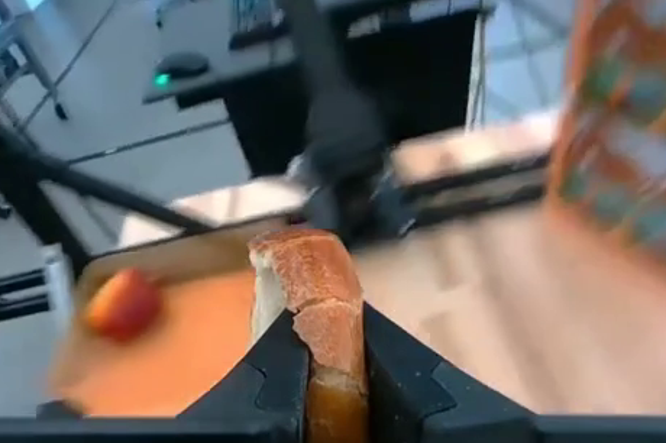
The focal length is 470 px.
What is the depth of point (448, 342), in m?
0.470
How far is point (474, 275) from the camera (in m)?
0.521
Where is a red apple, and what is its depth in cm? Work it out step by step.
Position in the image: (125, 306)
Endpoints: (98, 333), (150, 281)
Size in pixels = √((150 − 98)² + (333 − 281)²) = 74 px
Actual size ≈ 8.3 cm
Distance from the camera = focal length × actual size / size in pixels = 470 × 8.3 / 74 = 52.7 cm
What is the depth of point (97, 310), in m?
0.539
